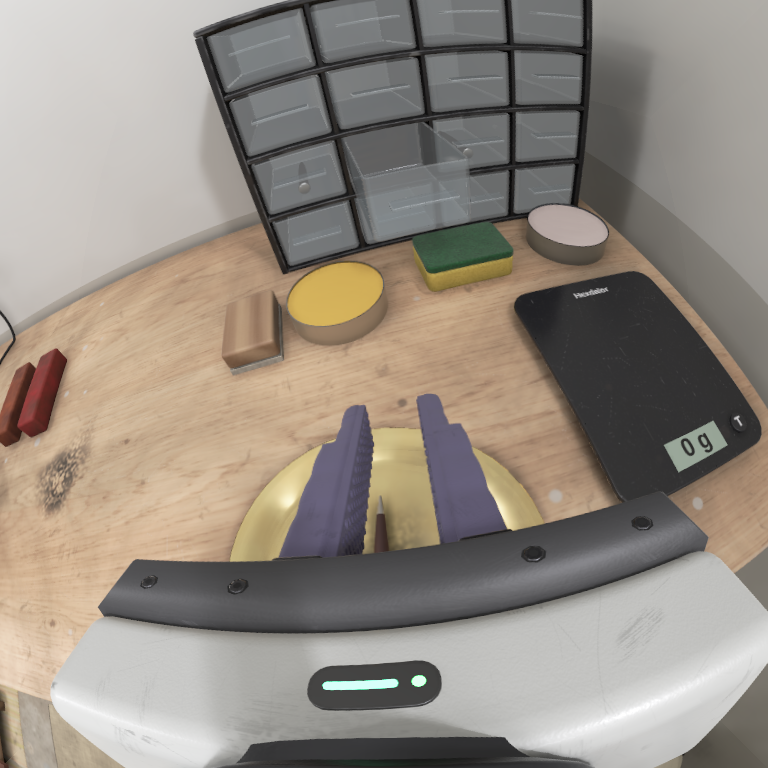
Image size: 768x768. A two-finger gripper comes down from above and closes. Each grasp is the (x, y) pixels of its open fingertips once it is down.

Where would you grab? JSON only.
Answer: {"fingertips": [[219, 352], [295, 326]]}

